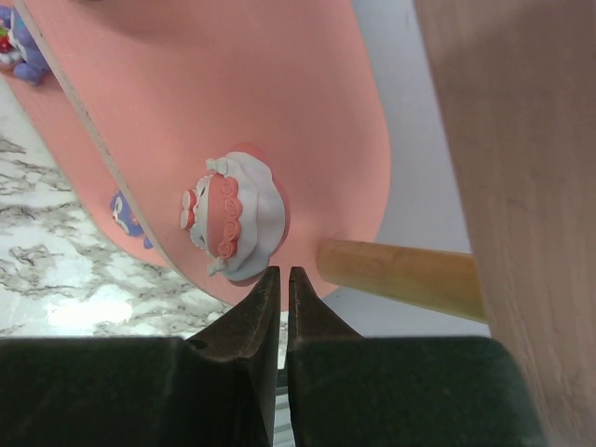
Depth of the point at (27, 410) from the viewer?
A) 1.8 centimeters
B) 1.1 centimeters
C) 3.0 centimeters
C
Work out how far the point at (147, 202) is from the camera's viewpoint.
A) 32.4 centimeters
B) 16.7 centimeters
B
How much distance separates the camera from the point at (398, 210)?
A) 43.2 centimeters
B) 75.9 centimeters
A
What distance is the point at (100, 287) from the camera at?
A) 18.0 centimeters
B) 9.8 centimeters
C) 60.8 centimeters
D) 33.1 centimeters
D
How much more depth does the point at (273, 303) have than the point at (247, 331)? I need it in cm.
2.3 centimeters
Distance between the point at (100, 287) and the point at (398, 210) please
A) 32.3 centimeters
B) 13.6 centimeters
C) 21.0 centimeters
A
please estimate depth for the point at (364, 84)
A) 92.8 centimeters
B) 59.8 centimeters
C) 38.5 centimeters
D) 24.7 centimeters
D
